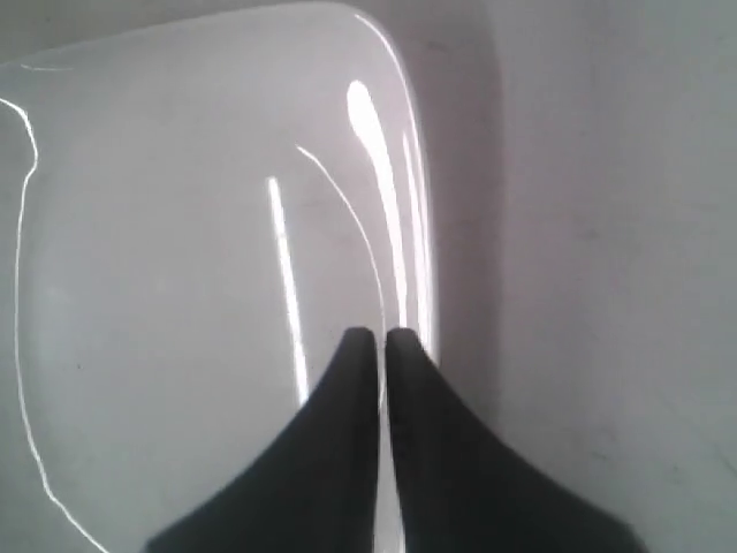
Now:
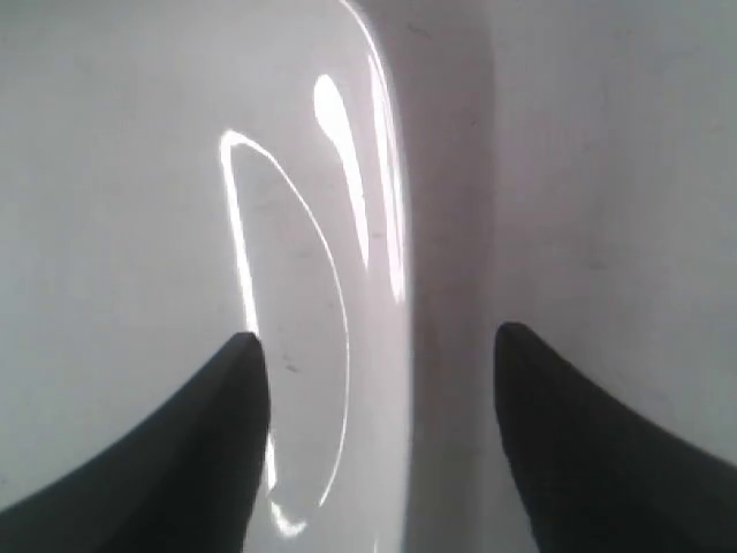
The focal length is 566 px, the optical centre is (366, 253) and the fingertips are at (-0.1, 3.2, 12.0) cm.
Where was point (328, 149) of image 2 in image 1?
[361, 149]
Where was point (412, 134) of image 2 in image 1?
[434, 134]
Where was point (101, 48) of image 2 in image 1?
[176, 81]
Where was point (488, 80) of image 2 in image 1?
[495, 82]
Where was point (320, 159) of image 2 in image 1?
[355, 159]
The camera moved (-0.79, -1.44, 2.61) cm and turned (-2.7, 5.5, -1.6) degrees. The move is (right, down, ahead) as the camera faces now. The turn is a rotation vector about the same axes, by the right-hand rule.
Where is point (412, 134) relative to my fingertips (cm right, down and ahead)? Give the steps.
In image 1: (434, 134)
Lens distortion: small
Without the rotation = (434, 134) rotated by (2.7, -5.5, 1.6) degrees = (383, 108)
Parallax in x = 383 - 412 = -29 px
Pixels from centre = 383 - 366 = 17 px
Depth = (focal length × move right - pixels from centre × move ahead) / parallax = (566 × (-0.79) - 17 × 2.61) / (-29) = (-447.14 - 44.37) / (-29) = -491.51 / (-29) = 16.9 cm
Right of the camera = (x - centre x) × depth / focal length = (412 - 366) × 16.9 / 566 = 1.4 cm
Down from the camera = (y - centre y) × depth / focal length = (134 - 253) × 16.9 / 566 = -3.6 cm
Offset = (right, down, depth) - fingertips = (1.4, -3.6, 16.9) - (-0.1, 3.2, 12.0) = (1.5, -6.8, 4.9) cm
Between the fingers? no
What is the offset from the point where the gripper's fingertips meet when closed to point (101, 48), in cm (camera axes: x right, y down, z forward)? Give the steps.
In image 1: (176, 81)
Lens distortion: small, but there's too little parallax to triangulate reliably
Depth by eye ≈ 20.8 cm
Right of the camera ≈ -9.6 cm
Down from the camera ≈ -7.4 cm
Offset = (right, down, depth) - fingertips = (-9.6, -7.4, 20.8) - (-0.1, 3.2, 12.0) = (-9.5, -10.6, 8.8) cm
Between the fingers? no
